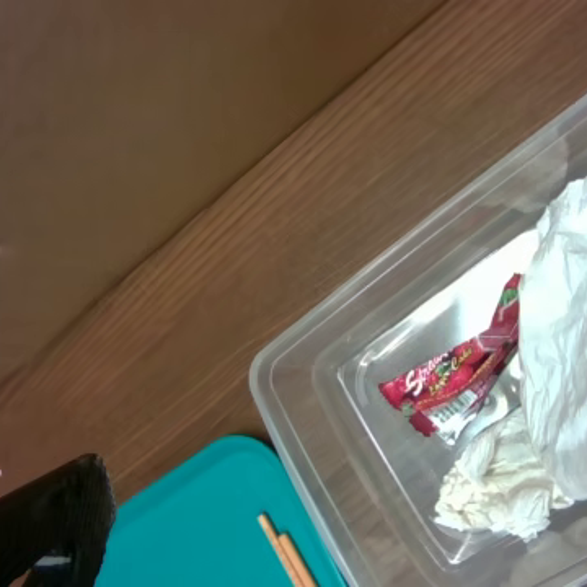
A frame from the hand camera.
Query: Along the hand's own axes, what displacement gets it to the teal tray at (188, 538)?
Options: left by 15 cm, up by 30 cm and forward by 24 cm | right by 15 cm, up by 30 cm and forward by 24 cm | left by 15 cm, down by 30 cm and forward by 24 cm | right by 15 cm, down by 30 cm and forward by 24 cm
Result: left by 15 cm, down by 30 cm and forward by 24 cm
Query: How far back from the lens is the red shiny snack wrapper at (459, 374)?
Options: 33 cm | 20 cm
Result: 33 cm
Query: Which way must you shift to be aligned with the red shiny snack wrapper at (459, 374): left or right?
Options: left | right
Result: right
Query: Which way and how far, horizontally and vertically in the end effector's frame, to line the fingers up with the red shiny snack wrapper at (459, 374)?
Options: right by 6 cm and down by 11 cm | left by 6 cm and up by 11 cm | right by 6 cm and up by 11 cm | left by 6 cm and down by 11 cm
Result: right by 6 cm and down by 11 cm
